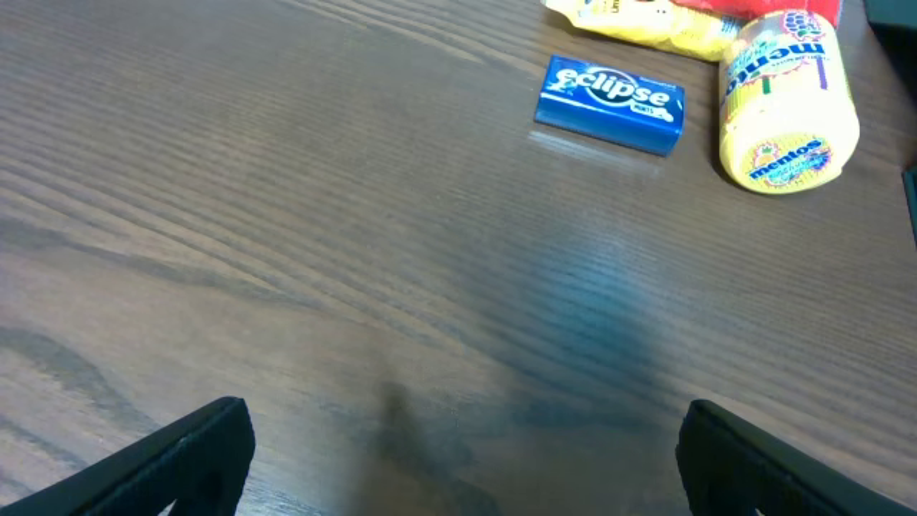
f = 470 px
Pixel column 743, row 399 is 0.0 in above the tabletop.
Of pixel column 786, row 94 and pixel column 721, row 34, pixel column 786, row 94 is higher.
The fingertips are 3.4 in off the tabletop.
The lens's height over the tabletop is 7.3 in.
